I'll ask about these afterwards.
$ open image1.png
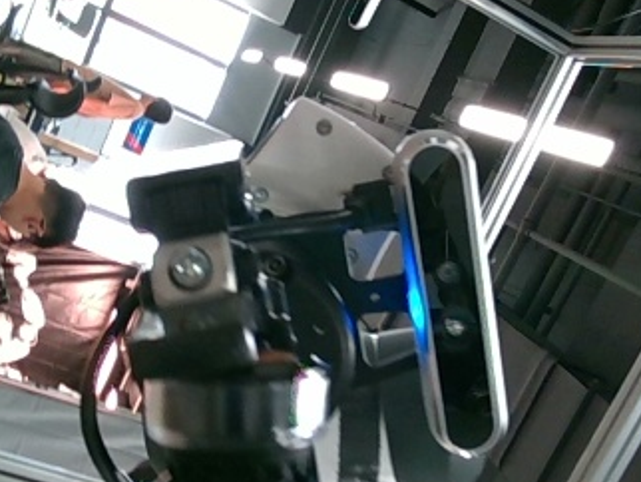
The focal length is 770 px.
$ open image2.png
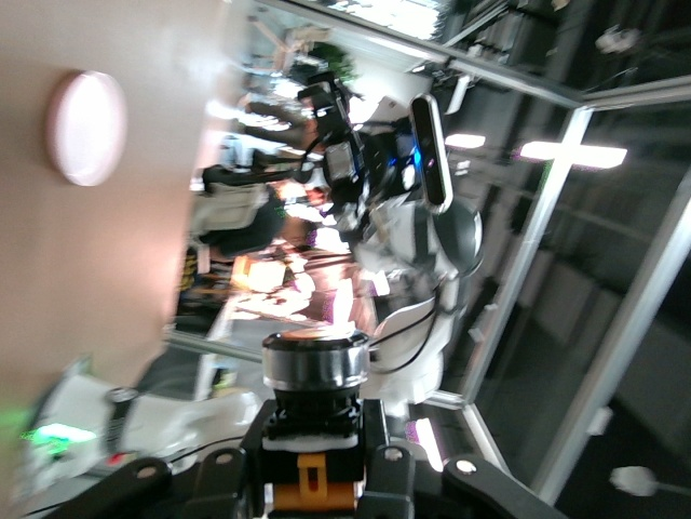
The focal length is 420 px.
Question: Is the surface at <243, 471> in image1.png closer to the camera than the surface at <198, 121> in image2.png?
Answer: Yes

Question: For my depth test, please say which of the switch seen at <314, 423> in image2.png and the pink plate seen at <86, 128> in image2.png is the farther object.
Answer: The pink plate

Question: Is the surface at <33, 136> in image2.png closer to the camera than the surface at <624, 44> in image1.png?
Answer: Yes

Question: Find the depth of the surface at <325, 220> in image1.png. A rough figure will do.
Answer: ~11 in

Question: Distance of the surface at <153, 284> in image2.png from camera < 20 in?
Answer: No

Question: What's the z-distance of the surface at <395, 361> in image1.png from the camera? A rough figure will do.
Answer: ~13 in

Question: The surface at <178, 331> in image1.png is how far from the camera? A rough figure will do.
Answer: ~9 in

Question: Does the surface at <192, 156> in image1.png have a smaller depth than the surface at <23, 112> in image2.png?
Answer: Yes

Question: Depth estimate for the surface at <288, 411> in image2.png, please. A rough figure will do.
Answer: ~5 in

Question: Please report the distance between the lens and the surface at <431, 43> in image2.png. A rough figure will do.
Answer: ~46 in

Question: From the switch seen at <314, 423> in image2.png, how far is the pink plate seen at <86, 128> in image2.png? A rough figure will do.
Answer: ~30 in

